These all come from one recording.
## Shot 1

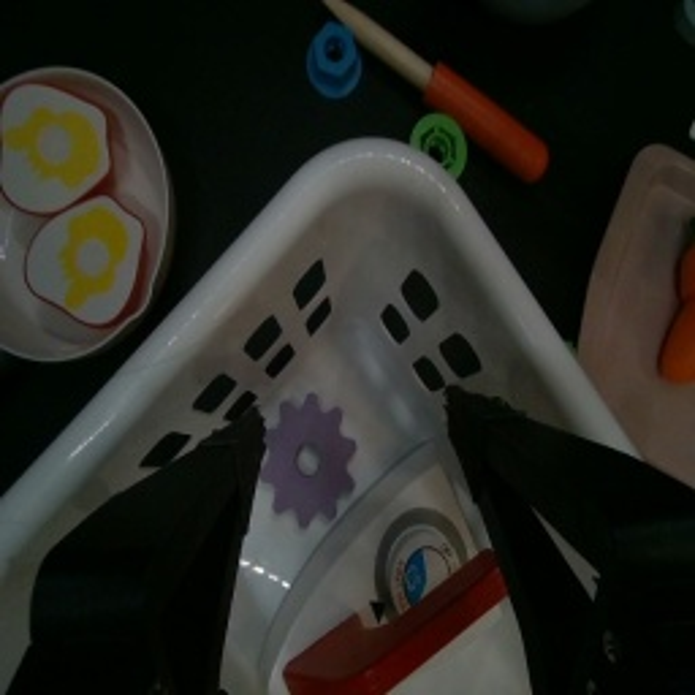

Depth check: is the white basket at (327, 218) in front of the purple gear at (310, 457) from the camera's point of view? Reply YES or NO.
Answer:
YES
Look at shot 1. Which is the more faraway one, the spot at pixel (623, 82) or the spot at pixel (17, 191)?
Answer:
spot at pixel (623, 82)
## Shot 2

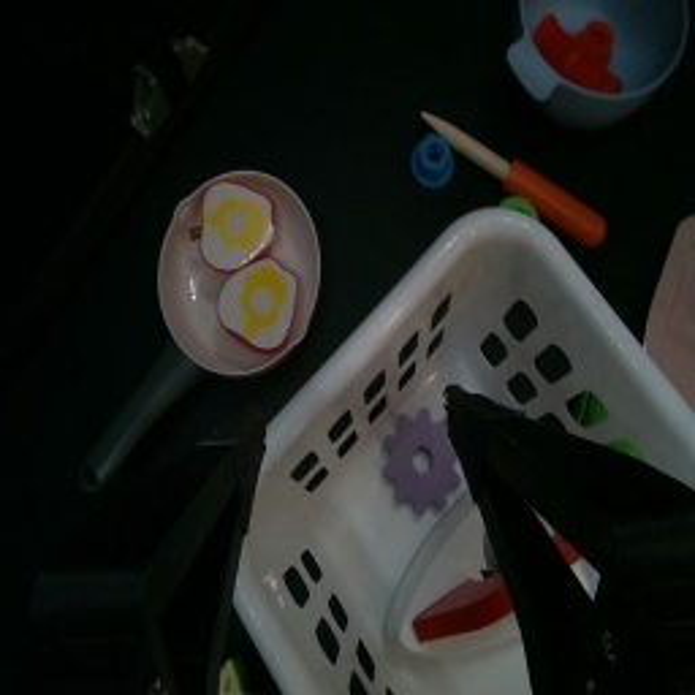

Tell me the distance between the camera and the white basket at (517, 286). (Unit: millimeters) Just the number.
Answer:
224
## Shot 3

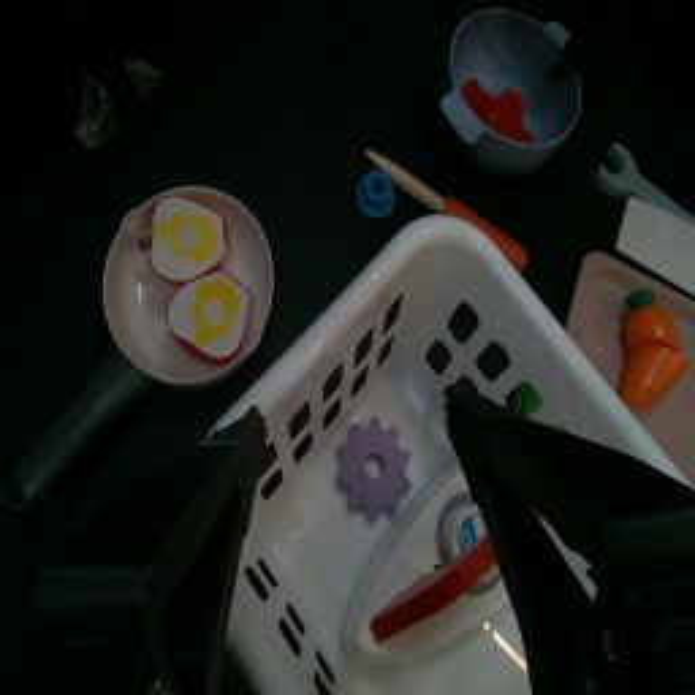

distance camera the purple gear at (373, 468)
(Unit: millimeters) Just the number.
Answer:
294
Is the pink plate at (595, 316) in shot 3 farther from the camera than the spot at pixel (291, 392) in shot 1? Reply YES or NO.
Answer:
YES
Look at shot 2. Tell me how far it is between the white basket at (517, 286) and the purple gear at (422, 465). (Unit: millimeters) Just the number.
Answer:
112
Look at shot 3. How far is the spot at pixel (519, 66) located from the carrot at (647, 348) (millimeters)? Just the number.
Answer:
226
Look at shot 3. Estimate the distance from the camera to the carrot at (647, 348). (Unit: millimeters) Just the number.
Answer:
339
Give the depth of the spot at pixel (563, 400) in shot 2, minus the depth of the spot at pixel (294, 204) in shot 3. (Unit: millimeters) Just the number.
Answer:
-115
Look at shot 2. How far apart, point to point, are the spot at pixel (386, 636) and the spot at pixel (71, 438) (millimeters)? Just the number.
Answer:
243
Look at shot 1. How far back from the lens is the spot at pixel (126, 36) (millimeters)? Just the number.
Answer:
255
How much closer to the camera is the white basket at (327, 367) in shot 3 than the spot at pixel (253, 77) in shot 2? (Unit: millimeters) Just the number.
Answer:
141
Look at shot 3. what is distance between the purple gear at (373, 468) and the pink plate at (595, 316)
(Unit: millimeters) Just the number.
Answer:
224
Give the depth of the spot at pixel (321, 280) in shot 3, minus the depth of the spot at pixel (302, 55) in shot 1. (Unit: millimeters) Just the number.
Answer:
77
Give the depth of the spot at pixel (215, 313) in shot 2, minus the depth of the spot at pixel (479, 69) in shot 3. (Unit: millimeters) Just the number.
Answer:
-98
